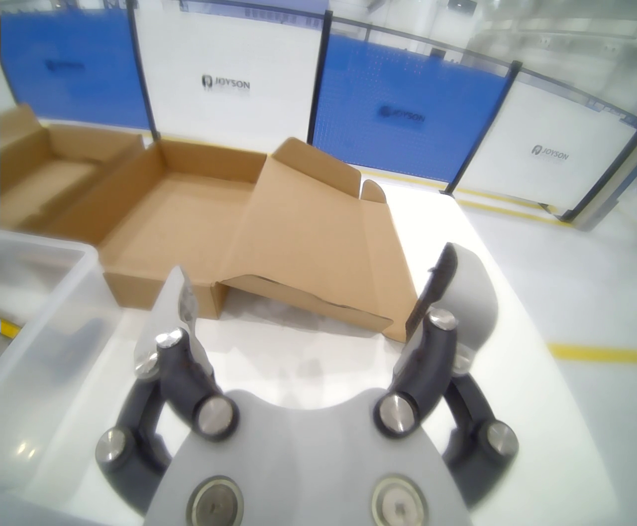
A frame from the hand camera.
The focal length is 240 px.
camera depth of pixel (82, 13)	64.3 inches
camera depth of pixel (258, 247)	11.6 inches
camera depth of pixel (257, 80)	76.8 inches
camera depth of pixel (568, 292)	69.8 inches
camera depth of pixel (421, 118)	81.5 inches
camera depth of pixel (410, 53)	68.6 inches
